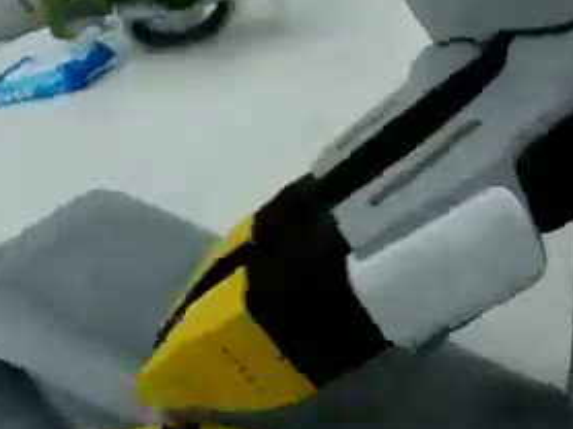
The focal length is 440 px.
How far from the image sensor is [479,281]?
6.8cm

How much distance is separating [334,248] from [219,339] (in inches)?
1.18

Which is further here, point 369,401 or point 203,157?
point 203,157

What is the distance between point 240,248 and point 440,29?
0.269 feet

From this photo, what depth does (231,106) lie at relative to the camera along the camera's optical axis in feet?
1.324

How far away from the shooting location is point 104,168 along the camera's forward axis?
32.3cm

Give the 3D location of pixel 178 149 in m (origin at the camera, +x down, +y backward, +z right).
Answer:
(-0.052, -0.338, -0.085)

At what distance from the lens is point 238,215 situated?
0.875 ft

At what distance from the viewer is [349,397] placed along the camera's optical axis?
6.55 inches

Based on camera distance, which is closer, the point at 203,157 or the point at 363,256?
the point at 363,256

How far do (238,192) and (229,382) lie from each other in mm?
206

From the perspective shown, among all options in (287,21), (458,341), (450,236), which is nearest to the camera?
(450,236)

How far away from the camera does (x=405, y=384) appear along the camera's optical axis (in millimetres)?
171

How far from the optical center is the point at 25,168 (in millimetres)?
336

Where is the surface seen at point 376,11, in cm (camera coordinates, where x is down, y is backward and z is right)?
(-37.1, -74.2, 18.5)

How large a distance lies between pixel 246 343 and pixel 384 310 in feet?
0.095

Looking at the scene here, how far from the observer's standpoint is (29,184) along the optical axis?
311 millimetres
